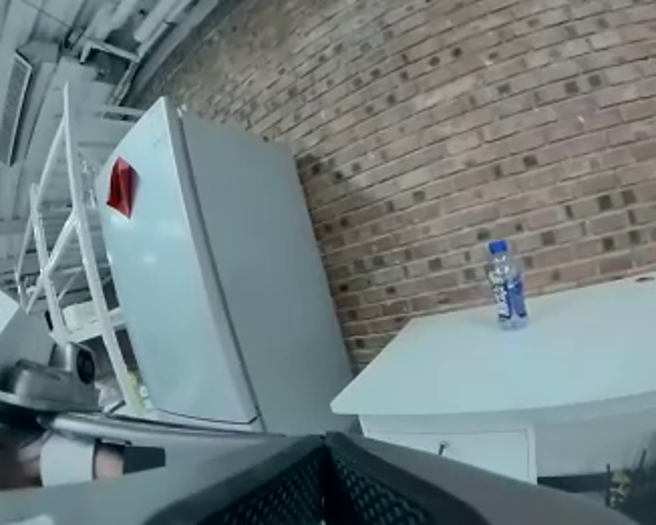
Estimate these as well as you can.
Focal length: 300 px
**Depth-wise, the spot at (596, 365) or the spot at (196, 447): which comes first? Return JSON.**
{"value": "spot at (196, 447)"}

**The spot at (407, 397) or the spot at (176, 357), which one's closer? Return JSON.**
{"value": "spot at (407, 397)"}

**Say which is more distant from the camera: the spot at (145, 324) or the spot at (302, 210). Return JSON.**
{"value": "spot at (302, 210)"}

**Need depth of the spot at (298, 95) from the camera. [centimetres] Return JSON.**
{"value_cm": 114.8}

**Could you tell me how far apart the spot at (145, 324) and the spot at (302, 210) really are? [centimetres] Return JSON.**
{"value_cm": 64.3}

